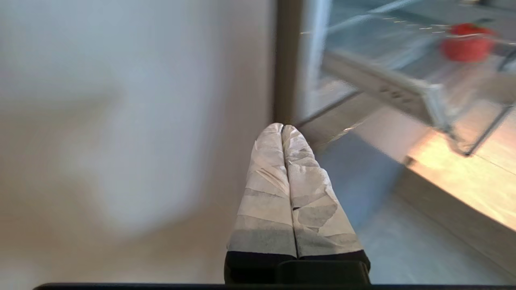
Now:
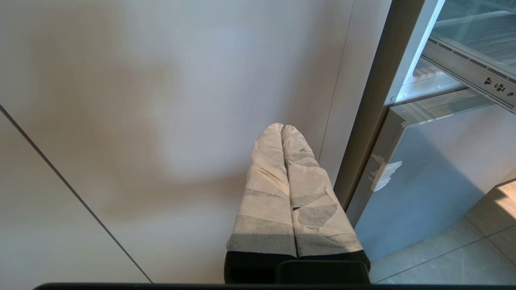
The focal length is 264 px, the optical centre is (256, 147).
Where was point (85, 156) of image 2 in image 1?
out of view
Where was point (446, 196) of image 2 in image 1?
[372, 184]
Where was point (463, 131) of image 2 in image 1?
[372, 131]
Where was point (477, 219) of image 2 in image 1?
[399, 187]
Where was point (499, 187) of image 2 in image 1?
[407, 154]
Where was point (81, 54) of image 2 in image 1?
out of view
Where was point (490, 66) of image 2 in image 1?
[382, 76]
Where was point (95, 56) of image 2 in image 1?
out of view
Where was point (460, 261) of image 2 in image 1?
[395, 232]
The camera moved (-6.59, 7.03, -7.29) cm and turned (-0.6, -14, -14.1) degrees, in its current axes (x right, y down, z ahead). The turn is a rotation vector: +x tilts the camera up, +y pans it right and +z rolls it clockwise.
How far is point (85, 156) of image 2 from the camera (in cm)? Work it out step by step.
Same point in image 1: out of view, so can't triangulate
Depth by eye ≈ 37.7 cm
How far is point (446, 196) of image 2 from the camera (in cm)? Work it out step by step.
Same point in image 1: (372, 184)
Lens distortion: small
With the camera's turn undone = (372, 184) rotated by (0.6, 14, 14.1) degrees = (444, 226)
Parallax in y = 226 − 196 = 30 px
Pixels from centre = 226 − 147 = 79 px
Depth = (focal length × move down − pixels from centre × move ahead) / parallax = (264 × 7.03 − 79 × (-7.29)) / 30 = (1855.92 − (-575.91)) / 30 = 2431.83 / 30 = 81.1 cm
